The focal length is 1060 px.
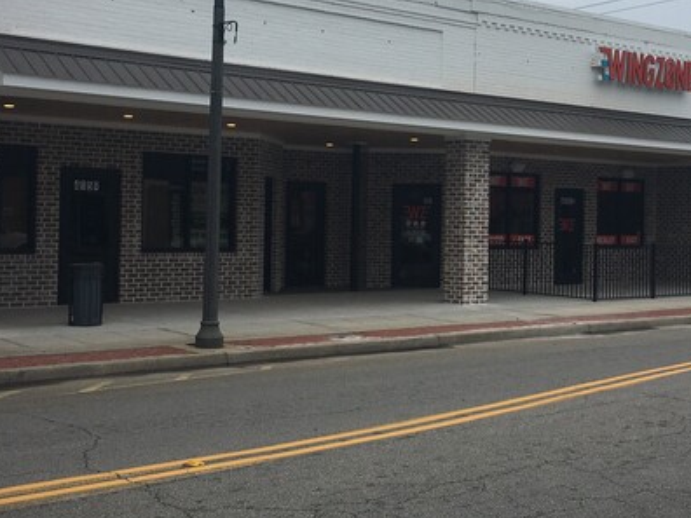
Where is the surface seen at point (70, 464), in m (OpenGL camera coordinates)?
(-1.86, -1.40, -7.44)

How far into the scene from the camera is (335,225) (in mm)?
22125

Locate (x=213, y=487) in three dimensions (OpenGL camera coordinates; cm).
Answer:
(-82, -143, -681)

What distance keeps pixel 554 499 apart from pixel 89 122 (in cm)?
1296

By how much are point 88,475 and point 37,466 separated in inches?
18.8

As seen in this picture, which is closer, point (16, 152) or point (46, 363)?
point (46, 363)

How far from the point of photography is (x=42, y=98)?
1448 cm

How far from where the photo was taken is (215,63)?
1327 centimetres

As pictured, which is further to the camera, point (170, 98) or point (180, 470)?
point (170, 98)

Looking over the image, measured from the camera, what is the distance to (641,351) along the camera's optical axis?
13652 millimetres

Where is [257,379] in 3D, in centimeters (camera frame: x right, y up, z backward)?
(-93, -128, -1153)

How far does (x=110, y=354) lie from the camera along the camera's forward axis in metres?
12.5

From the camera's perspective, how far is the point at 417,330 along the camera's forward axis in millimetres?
15229

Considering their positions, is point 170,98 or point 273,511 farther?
point 170,98

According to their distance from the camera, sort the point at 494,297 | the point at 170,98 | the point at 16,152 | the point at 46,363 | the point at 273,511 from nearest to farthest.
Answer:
the point at 273,511, the point at 46,363, the point at 170,98, the point at 16,152, the point at 494,297

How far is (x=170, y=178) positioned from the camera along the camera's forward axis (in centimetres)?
1868

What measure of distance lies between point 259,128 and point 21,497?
12743 millimetres

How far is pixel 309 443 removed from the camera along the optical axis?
803cm

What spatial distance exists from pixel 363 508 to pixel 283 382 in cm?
497

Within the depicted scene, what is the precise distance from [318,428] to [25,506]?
279 centimetres

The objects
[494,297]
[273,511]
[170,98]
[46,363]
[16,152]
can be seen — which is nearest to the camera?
[273,511]

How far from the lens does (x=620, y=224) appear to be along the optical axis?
25.9 metres

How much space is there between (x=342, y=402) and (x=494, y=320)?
291 inches
